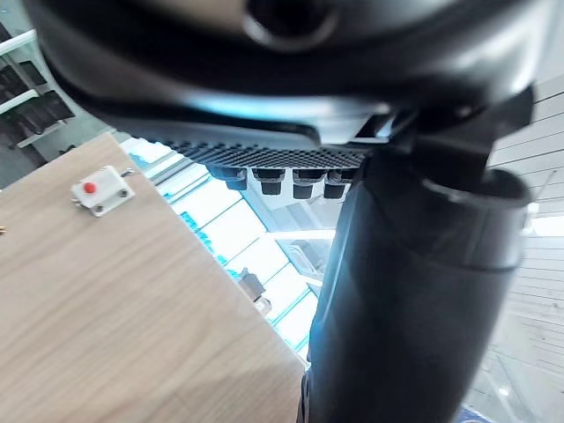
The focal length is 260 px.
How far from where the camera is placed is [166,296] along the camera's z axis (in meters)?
0.223

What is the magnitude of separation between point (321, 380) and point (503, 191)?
0.062 m

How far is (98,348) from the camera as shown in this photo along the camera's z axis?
204 mm

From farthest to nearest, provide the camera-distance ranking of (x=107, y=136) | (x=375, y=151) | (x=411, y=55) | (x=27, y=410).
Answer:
(x=107, y=136) → (x=27, y=410) → (x=375, y=151) → (x=411, y=55)

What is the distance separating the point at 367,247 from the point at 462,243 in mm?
16

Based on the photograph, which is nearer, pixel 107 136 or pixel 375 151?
pixel 375 151

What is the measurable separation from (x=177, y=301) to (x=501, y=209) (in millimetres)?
236

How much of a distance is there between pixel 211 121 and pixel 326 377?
6.7cm

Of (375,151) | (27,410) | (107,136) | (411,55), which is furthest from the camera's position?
(107,136)

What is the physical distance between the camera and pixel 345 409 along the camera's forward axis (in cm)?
6.7

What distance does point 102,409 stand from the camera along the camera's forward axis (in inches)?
7.76

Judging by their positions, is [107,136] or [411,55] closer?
[411,55]

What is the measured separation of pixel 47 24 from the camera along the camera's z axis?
0.035 meters

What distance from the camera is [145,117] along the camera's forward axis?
4.6 cm

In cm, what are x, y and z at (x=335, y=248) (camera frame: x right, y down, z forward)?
(1.0, 0.6, 6.4)

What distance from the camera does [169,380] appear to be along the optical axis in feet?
0.694

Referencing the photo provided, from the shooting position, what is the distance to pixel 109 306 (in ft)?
0.693

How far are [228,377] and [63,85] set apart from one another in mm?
234

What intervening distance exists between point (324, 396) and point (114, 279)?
0.212 meters

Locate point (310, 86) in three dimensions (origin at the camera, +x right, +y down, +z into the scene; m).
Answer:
(0.003, -0.021, 0.039)

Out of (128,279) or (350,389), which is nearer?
(350,389)

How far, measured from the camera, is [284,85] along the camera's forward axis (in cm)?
3.9

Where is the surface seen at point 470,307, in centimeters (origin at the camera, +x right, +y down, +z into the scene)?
(3.0, 1.4, 4.5)
